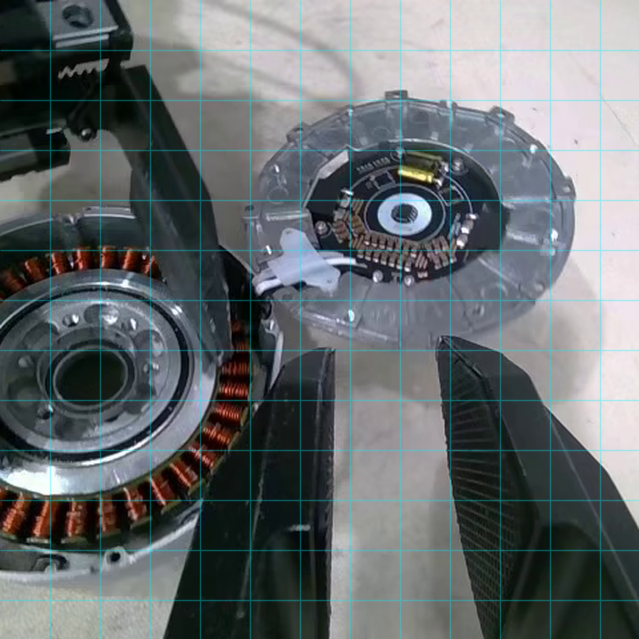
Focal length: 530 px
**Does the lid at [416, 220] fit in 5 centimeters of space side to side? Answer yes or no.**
No.

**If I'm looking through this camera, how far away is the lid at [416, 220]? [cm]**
15.0

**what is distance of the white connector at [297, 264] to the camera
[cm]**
14.0

